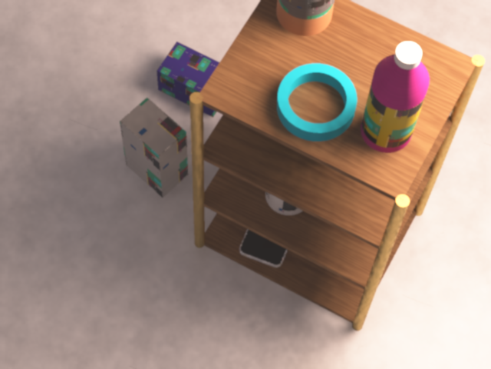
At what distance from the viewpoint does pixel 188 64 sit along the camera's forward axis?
203.5 centimetres

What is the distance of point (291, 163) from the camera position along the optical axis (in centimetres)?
166.0

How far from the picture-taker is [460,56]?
155.3 centimetres

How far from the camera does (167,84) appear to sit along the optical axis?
2.05 metres

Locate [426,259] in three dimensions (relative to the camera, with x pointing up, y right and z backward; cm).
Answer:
(-12.7, 30.8, -196.5)

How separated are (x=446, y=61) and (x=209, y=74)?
0.58 m

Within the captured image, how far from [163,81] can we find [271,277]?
1.328 feet

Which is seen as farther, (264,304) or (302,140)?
(264,304)

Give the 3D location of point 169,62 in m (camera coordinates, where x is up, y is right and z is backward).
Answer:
(0.214, -0.134, -2.036)

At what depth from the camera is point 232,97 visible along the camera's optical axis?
1.52 meters

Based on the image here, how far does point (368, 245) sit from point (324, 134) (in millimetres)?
360

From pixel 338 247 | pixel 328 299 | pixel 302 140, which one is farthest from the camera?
pixel 328 299

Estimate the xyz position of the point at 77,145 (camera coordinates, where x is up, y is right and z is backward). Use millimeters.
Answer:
(68, -296, -2039)

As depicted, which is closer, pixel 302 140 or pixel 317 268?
pixel 302 140

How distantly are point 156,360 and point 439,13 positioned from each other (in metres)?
0.85

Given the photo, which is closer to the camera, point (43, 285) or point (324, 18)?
point (324, 18)

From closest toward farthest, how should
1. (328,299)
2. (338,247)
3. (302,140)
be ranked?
(302,140), (338,247), (328,299)

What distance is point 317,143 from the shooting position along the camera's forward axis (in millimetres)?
1491

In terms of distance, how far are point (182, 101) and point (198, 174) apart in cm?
40.2

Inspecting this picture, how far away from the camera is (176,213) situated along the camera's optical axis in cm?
198.9

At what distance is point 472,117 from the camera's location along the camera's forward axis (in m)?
2.08

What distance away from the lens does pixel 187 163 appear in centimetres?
197.8

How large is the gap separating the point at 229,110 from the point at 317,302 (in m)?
0.52
